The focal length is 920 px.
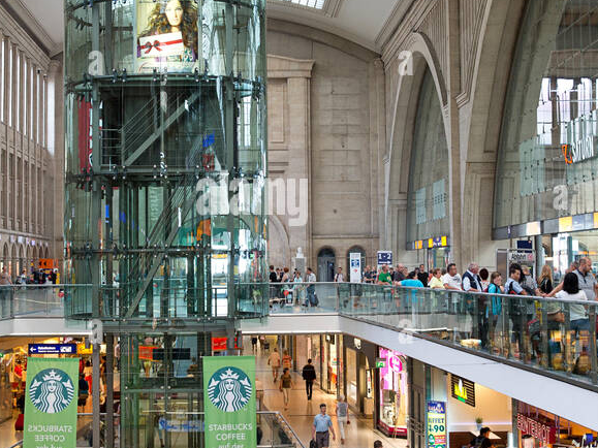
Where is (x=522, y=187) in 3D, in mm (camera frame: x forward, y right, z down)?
(33057, 7874, -1283)

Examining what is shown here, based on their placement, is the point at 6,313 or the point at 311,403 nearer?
the point at 6,313

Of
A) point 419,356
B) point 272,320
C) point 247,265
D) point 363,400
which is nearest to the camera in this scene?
point 419,356

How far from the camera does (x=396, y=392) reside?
2653 cm

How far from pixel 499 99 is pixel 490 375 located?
21284mm

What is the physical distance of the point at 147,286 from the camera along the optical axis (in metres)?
21.2

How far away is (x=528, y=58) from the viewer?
107ft

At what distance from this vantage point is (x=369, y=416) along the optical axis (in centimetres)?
3038

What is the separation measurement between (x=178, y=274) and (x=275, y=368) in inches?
741

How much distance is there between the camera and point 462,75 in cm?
3688

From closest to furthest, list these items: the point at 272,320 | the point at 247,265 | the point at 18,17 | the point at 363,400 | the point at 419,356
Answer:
the point at 419,356 < the point at 247,265 < the point at 272,320 < the point at 363,400 < the point at 18,17

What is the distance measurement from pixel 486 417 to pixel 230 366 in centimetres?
719

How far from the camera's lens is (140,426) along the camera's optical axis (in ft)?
66.9

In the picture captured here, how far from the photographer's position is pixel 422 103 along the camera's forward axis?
48791mm

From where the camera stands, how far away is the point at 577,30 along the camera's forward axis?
28.3 metres

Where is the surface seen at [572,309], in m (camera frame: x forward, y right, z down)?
(11.76, 3.44, 1.08)

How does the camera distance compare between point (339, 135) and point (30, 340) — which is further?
point (339, 135)

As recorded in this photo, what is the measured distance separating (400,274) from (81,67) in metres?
14.4

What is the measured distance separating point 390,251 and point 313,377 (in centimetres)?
2063

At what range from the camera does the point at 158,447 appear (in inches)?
803

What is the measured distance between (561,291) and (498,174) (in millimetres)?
21093

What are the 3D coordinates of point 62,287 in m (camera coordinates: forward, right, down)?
(25.96, -6.78, 1.82)

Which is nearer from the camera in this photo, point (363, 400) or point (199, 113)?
point (199, 113)
